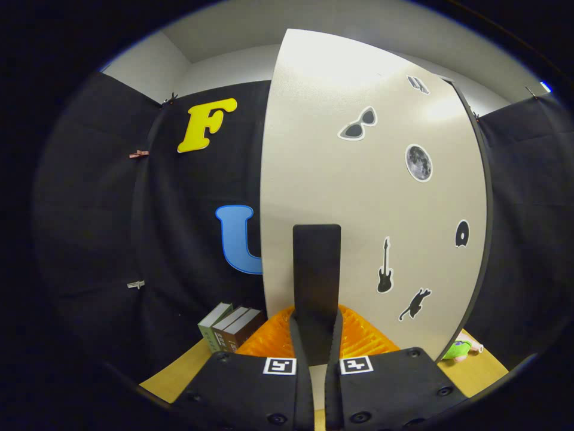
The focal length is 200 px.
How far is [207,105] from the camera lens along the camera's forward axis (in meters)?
0.758

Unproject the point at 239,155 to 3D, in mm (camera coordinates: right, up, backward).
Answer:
(-192, 266, -724)

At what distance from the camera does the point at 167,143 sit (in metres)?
0.770

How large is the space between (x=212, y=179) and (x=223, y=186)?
0.207 feet

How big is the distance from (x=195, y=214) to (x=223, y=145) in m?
0.335

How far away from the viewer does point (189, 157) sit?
74.9 centimetres

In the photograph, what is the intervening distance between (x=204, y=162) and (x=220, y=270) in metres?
0.496

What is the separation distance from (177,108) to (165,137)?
0.215m

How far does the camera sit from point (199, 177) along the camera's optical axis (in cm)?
73.8

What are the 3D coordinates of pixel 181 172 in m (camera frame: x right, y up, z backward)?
(-0.466, 0.213, -0.750)

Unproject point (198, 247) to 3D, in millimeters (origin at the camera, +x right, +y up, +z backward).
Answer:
(-357, -140, -721)

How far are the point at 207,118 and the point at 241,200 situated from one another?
0.496 m

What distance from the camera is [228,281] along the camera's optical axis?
2.297 ft

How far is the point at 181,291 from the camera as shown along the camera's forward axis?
0.723 meters

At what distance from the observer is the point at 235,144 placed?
729mm

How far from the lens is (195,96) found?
0.778 metres

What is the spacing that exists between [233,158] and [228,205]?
207mm

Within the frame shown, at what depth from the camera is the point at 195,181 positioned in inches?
29.11
